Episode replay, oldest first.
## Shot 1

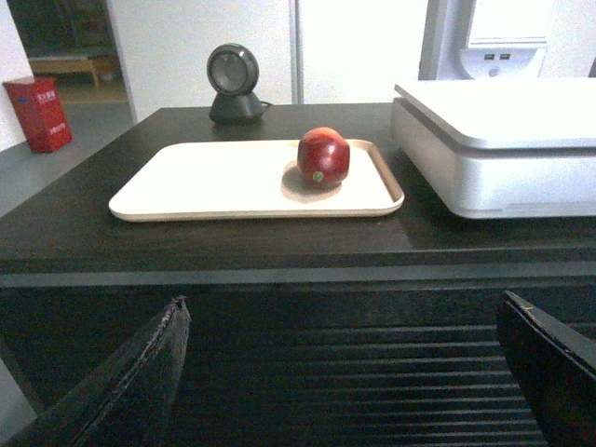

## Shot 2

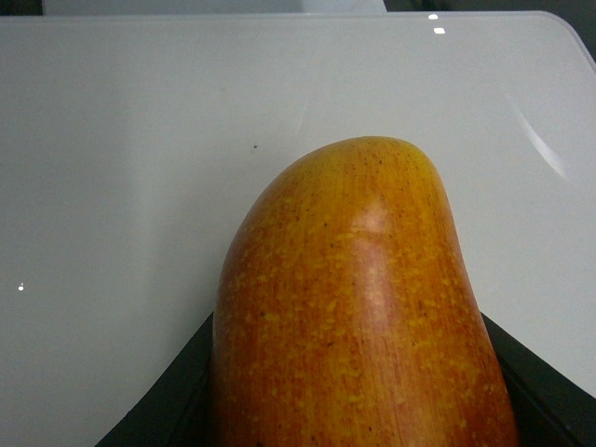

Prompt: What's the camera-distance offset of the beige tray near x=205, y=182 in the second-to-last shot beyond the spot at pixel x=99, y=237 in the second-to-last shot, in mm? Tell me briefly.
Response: 104 millimeters behind.

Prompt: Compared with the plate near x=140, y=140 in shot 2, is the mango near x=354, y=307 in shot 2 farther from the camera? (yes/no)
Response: no

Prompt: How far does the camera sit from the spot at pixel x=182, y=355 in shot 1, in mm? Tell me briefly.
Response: Roughly 97 millimeters from the viewpoint.

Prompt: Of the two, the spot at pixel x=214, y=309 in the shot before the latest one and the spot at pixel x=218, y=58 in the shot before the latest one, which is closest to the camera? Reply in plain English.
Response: Going with the spot at pixel x=214, y=309 in the shot before the latest one.

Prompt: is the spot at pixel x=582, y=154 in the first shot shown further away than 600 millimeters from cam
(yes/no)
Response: no

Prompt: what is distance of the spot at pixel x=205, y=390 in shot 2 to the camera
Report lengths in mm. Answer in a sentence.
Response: Its depth is about 70 millimeters.

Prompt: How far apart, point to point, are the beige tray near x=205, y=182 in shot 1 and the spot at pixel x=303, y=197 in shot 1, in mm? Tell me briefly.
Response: Straight line: 128 millimeters.

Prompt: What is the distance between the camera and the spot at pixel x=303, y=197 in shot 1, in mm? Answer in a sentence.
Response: It's 414 millimeters away.

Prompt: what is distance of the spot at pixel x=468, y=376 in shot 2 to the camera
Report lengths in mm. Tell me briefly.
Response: 61 millimeters.

